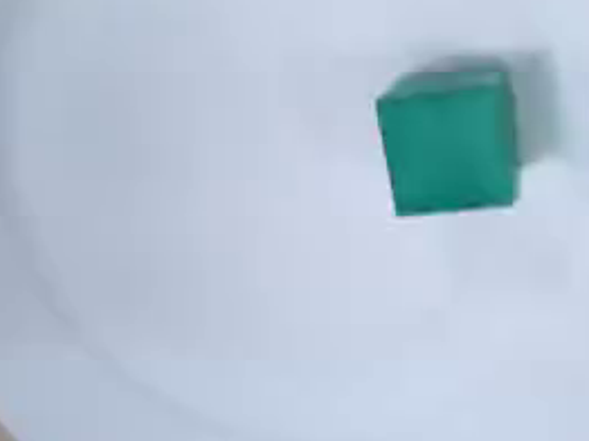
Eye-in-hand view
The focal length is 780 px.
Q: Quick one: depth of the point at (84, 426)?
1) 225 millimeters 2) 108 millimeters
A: 1
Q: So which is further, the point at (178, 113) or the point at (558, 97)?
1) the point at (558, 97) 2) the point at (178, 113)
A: 2
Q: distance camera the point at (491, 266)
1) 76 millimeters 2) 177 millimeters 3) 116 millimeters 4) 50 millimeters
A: 2
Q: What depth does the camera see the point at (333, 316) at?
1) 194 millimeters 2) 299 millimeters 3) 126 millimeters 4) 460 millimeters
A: 1
